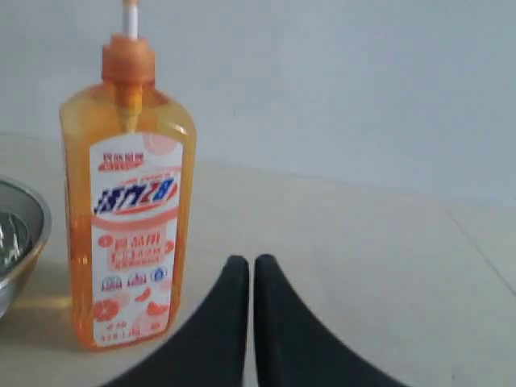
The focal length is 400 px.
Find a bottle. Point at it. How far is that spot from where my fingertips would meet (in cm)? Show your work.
Where the fingertips would meet: pixel (255, 283), depth ~ 12.0 cm
Bottle: pixel (130, 225), depth ~ 29.5 cm
Ahead = object depth - fingertip depth = 29.5 - 12.0 = 17.5 cm
Right of the fingertips ~ -9.3 cm
Down from the fingertips ~ 0.4 cm
Total distance = sqrt(ahead**2 + right**2 + down**2) = sqrt(17.5**2 + (-9.3)**2 + 0.4**2) = 19.8 cm
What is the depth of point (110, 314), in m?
0.316
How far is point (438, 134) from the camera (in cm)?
67.1
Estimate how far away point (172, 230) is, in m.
0.314
